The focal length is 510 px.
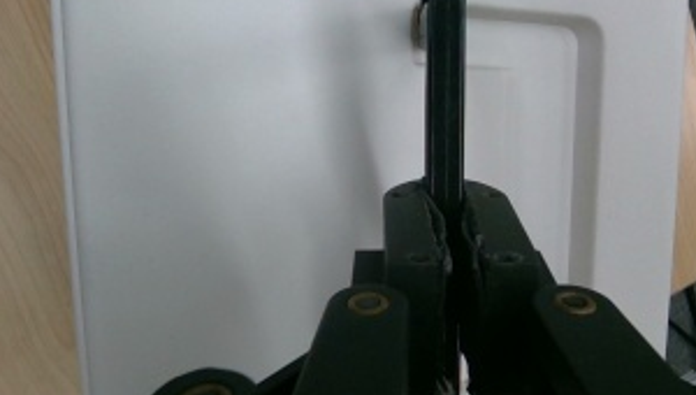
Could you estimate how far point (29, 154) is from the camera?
0.925ft

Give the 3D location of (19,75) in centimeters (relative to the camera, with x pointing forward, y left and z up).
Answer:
(27.9, 16.9, 6.3)

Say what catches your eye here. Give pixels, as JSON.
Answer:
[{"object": "lid", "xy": [258, 152]}]

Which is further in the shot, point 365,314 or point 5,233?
point 5,233

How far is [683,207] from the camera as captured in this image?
1.201 feet

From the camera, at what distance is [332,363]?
0.061m

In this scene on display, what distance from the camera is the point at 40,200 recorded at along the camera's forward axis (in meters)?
0.284

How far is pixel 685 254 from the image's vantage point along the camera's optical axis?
1.209ft

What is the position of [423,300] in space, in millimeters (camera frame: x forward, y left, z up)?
(79, -12, -16)

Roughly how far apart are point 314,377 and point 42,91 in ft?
0.926

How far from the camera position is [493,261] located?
3.02 inches

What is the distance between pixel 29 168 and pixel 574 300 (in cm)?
29.2

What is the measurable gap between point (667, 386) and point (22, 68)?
0.317m

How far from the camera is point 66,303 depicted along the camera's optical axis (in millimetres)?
289

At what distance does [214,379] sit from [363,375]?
0.059 feet

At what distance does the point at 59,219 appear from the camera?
28.6 cm
